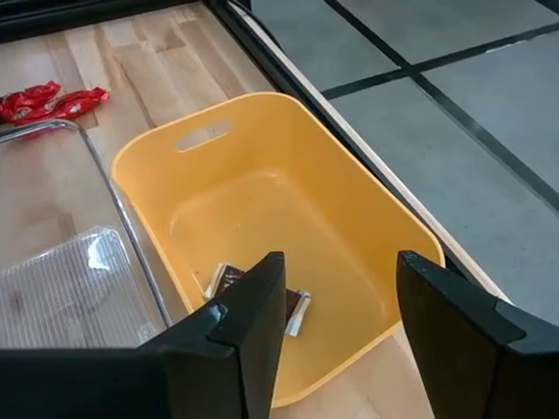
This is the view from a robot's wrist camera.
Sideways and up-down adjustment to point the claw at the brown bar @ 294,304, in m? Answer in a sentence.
To center the brown bar @ 294,304 on the tool axis, the gripper moves 0.025 meters left and 0.099 meters down.
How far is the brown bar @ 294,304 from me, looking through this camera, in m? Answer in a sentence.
The estimated depth of the brown bar @ 294,304 from the camera is 0.263 meters.
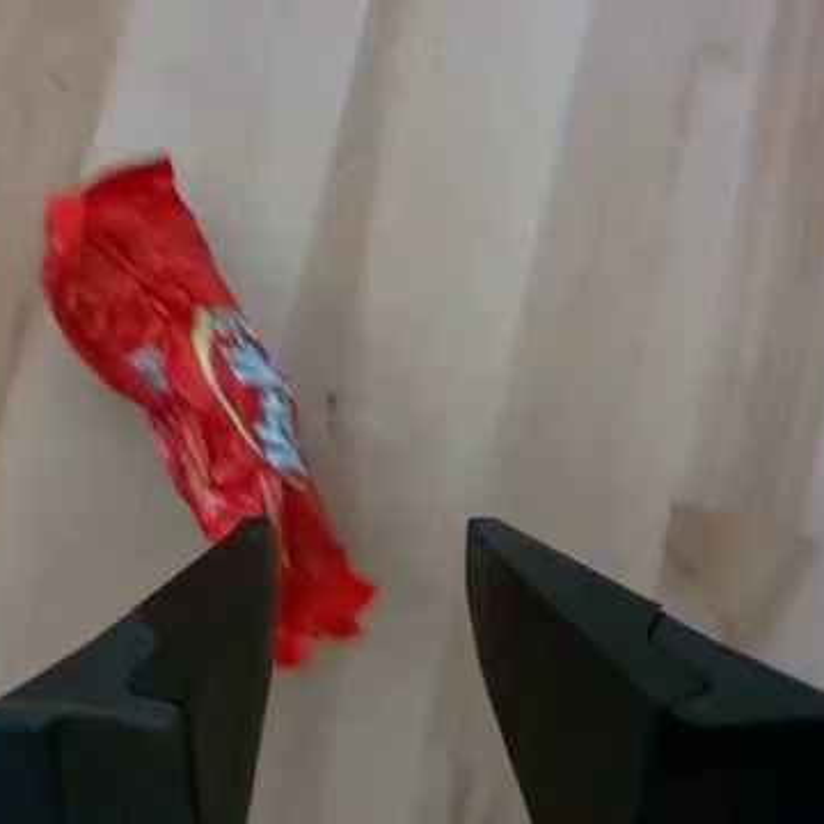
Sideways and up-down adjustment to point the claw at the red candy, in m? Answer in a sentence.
To center the red candy on the tool axis, the gripper moves 0.027 meters left and 0.017 meters up.
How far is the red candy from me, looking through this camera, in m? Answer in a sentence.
The estimated depth of the red candy from the camera is 0.123 meters.
